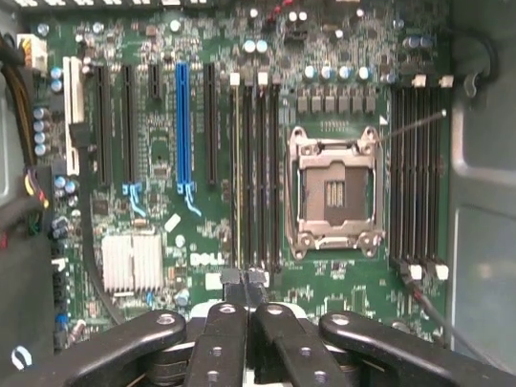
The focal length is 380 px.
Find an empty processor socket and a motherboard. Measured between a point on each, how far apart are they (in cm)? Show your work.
Empty processor socket: pixel (333, 186), depth ≈ 29.2 cm
Motherboard: pixel (164, 148), depth ≈ 29.2 cm
Offset across the image ≈ 13.4 cm
Depth offset = 29.2 - 29.2 = 0.0 cm
Total distance = √(offset across the image² + depth offset²) = √(13.4² + 0.0²) = 13.4 cm
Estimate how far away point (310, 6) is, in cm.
28.6
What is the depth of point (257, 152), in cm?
29.1
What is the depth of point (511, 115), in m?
0.239
